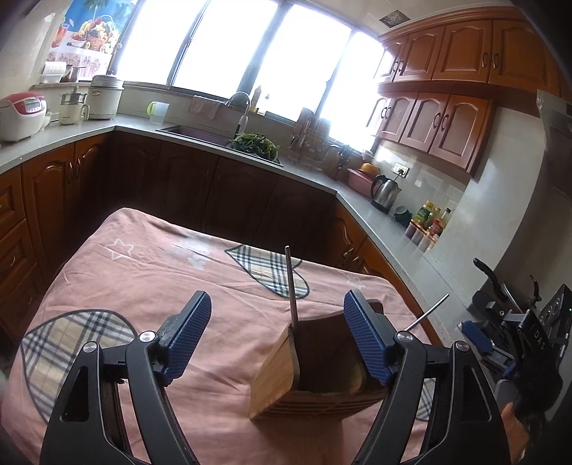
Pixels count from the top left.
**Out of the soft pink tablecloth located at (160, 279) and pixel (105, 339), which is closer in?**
Pixel (105, 339)

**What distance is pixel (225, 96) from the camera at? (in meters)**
1.568 m

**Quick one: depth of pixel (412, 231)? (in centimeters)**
103.6 cm

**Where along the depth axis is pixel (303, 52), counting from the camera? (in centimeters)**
141.6 cm

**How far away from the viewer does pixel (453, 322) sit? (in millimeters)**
461 mm

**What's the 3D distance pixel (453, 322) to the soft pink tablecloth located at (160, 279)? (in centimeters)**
76.6 cm

